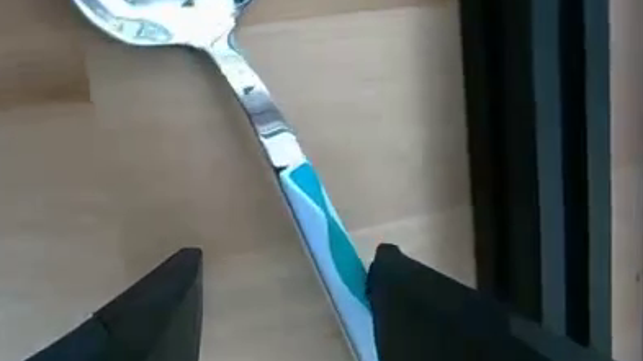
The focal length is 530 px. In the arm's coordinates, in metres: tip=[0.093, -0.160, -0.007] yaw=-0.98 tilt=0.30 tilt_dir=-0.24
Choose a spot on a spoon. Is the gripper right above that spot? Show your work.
Spoon: at (220, 5)
Where the gripper would land: (287, 261)
Gap right in the image ~ -0.016 m
Gap up in the image ~ 0.054 m
Image right, in the arm's axes = (cos(yaw), sin(yaw)) = (cos(-0.98), sin(-0.98)) = (0.557, -0.830)
Image up, in the arm's axes = (-sin(yaw), cos(yaw)) = (0.830, 0.557)
Move = gap right * image right + gap up * image up = -0.016 * (0.557, -0.830) + 0.054 * (0.830, 0.557) = (0.036, 0.043) m
New position = tip + move = (0.093, -0.160) + (0.036, 0.043) = (0.129, -0.117) m
Length of the move = sqrt(0.036**2 + 0.043**2) = 0.056 m
Lined up (within 0.02 m)? 0.056 >= 0.02, so no
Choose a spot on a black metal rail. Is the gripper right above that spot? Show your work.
Black metal rail: at (550, 138)
Where the gripper would land: (287, 261)
Gap right in the image ~ 0.054 m
Gap up in the image ~ 0.028 m
Image right, in the arm's axes = (cos(yaw), sin(yaw)) = (cos(-0.98), sin(-0.98)) = (0.557, -0.830)
Image up, in the arm's axes = (-sin(yaw), cos(yaw)) = (0.830, 0.557)
Move = gap right * image right + gap up * image up = 0.054 * (0.557, -0.830) + 0.028 * (0.830, 0.557) = (0.053, -0.029) m
New position = tip + move = (0.093, -0.160) + (0.053, -0.029) = (0.146, -0.189) m
Length of the move = sqrt(0.053**2 + (-0.029)**2) = 0.060 m
Lined up (within 0.02 m)? 0.060 >= 0.02, so no
